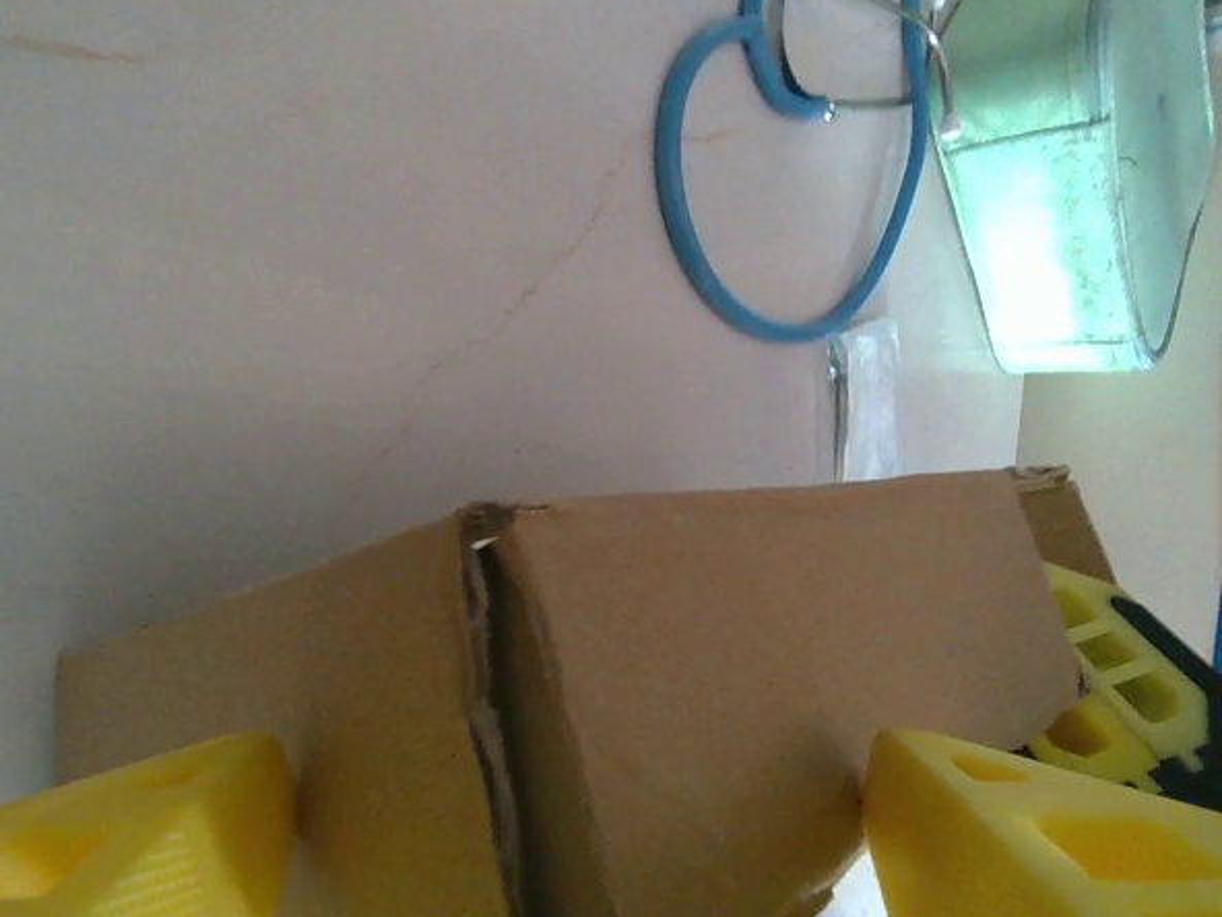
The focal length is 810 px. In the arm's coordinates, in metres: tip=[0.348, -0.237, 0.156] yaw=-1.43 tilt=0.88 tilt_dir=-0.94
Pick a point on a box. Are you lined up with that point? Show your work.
Box: at (576, 725)
Going straight down, the gripper lands at: (576, 774)
Error right in the image ≈ -0.012 m
Error up in the image ≈ 0.013 m
Image right, in the arm's axes = (cos(yaw), sin(yaw)) = (cos(-1.43), sin(-1.43)) = (0.140, -0.990)
Image up, in the arm's axes = (-sin(yaw), cos(yaw)) = (0.990, 0.140)
Move = error right × image right + error up × image up = -0.012 × (0.140, -0.990) + 0.013 × (0.990, 0.140) = (0.011, 0.014) m
Goal = tip + move = (0.348, -0.237) + (0.011, 0.014) = (0.359, -0.223) m
Distance to move = √(0.011² + 0.014²) = 0.018 m
Lined up (within 0.02 m)? 0.018 < 0.02, so yes
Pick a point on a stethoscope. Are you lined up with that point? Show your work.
Stethoscope: at (789, 100)
Going straight down, the gripper lands at: (576, 774)
Error right in the image ≈ 0.264 m
Error up in the image ≈ 0.175 m
Image right, in the arm's axes = (cos(yaw), sin(yaw)) = (cos(-1.43), sin(-1.43)) = (0.140, -0.990)
Image up, in the arm's axes = (-sin(yaw), cos(yaw)) = (0.990, 0.140)
Move = error right × image right + error up × image up = 0.264 × (0.140, -0.990) + 0.175 × (0.990, 0.140) = (0.210, -0.237) m
Goal = tip + move = (0.348, -0.237) + (0.210, -0.237) = (0.558, -0.474) m
Distance to move = √(0.210² + (-0.237)²) = 0.317 m
Lined up (within 0.02 m)? 0.317 ≥ 0.02, so no
